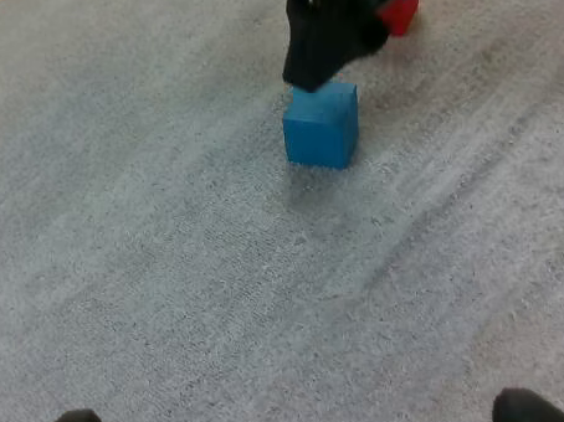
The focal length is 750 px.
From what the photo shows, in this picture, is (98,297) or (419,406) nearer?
(419,406)

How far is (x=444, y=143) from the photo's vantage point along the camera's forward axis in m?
0.500

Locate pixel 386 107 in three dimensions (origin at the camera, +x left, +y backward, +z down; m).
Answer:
(-0.072, -0.528, -0.072)

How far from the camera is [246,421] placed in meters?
0.393

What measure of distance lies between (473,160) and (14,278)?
300mm

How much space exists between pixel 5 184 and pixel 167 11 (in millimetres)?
205

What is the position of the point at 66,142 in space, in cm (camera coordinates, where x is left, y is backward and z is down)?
(15.6, -54.7, -5.0)

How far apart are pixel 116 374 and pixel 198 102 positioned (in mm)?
221

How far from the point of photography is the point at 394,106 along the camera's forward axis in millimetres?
528

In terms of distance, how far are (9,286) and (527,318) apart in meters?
0.307

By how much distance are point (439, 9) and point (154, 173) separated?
0.254 m

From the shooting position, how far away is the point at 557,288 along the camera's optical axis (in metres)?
0.421

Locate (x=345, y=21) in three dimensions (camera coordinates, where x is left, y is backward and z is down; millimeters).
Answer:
(-31, -373, -92)

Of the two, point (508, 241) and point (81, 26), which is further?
point (81, 26)

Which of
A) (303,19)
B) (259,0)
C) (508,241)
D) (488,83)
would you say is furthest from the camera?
(259,0)

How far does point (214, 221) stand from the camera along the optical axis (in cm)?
48.2

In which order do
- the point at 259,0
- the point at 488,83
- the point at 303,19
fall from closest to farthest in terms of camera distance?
the point at 303,19 < the point at 488,83 < the point at 259,0

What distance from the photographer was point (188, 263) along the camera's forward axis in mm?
463

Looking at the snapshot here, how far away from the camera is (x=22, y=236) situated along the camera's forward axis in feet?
1.620

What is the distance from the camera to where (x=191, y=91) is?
1.855 feet

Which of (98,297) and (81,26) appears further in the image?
(81,26)

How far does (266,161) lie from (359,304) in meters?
0.130

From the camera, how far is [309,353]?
1.357 feet
